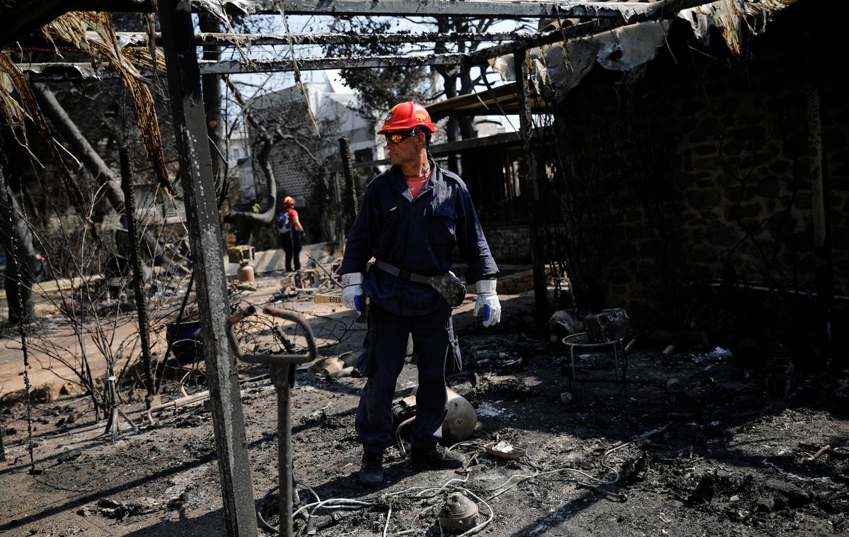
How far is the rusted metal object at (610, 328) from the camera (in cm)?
524.6
